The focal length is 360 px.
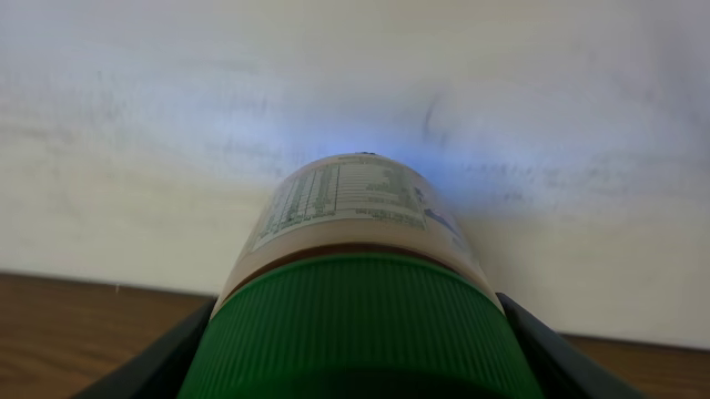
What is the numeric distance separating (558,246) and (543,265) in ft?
0.057

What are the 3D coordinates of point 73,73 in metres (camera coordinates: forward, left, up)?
(0.132, 0.103, 0.046)

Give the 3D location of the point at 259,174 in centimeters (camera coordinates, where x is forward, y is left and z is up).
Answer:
(16.1, 4.1, 1.0)

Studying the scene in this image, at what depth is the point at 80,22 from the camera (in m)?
0.117

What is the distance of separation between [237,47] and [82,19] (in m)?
0.051

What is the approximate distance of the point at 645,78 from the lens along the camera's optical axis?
0.111 metres

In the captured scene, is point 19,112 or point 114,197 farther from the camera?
point 114,197

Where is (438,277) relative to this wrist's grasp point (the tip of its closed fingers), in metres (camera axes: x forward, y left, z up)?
(-0.032, -0.015, 0.021)

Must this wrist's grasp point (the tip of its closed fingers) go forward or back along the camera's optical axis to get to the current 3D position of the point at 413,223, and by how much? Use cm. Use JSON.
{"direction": "back", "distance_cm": 2.1}

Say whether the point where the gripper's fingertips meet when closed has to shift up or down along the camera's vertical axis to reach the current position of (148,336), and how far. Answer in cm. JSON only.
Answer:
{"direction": "down", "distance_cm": 6.1}

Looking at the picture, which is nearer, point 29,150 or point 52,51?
point 52,51

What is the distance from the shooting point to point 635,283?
191 mm

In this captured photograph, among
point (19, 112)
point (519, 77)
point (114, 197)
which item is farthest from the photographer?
point (114, 197)

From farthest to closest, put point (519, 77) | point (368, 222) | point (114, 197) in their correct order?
point (114, 197) → point (519, 77) → point (368, 222)

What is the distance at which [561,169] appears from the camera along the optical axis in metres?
0.141

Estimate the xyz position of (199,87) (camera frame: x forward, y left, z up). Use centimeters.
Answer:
(13.0, 5.6, 4.0)

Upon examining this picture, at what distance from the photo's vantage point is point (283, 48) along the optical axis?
0.116 m

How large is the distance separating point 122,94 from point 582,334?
29.5 cm

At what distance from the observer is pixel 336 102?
0.425 feet

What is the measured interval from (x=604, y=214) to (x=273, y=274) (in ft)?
0.511

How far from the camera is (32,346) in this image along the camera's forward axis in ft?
0.796

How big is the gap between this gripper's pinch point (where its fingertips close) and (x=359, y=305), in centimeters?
4.5

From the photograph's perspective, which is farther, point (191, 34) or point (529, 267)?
point (529, 267)

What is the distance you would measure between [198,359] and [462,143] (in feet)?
0.370

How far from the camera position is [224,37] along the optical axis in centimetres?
11.6

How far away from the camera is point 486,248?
0.184 meters

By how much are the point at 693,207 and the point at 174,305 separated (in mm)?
305
